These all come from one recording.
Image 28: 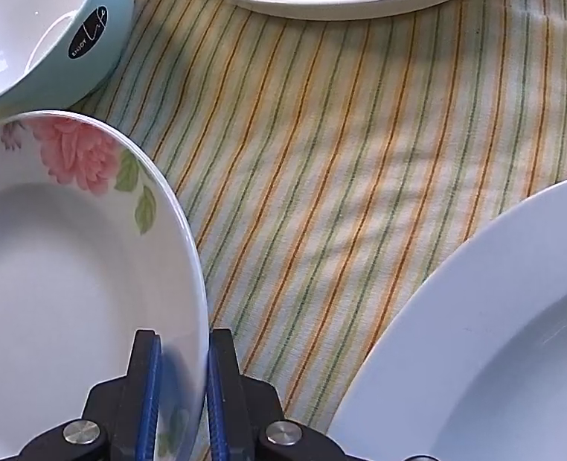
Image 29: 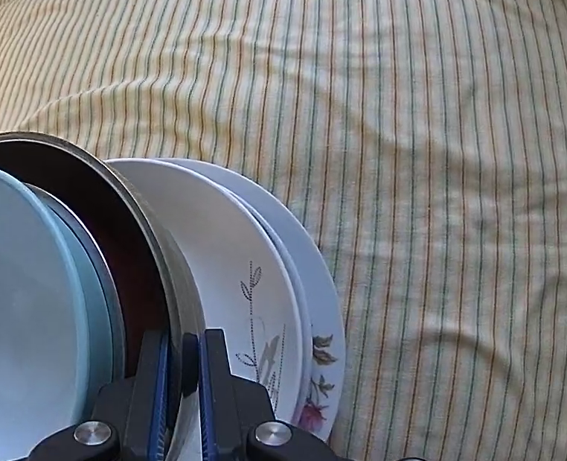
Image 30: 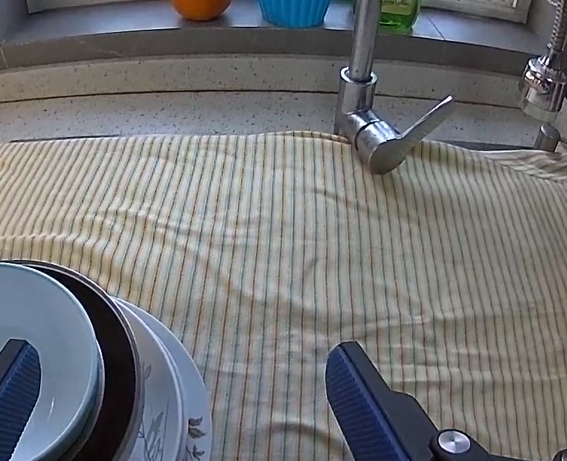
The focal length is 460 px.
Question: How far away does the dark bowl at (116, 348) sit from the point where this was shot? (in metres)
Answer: Approx. 0.196 m.

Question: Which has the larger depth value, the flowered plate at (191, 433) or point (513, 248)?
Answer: Point (513, 248).

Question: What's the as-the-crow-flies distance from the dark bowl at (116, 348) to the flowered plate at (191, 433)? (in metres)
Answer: Approx. 0.082 m.

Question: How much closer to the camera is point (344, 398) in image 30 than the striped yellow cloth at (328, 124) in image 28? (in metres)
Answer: 0.061 m.

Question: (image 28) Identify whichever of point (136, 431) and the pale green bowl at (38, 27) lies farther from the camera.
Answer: The pale green bowl at (38, 27).

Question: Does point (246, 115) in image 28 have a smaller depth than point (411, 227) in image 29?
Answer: Yes.

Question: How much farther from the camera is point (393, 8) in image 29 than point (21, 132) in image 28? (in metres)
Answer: 0.105 m.

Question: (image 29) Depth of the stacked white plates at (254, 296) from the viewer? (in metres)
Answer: Approx. 0.201 m.

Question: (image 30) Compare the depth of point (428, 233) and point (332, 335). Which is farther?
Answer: Point (428, 233).

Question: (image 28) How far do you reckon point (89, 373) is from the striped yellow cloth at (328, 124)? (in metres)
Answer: Approx. 0.126 m.

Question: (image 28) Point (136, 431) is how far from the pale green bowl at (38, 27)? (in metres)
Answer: Approx. 0.204 m.

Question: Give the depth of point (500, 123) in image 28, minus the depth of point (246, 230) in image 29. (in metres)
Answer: -0.042 m.

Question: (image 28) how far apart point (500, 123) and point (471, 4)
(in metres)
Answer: Approx. 0.054 m.

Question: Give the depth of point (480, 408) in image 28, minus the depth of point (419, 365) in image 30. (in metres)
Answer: -0.198 m.

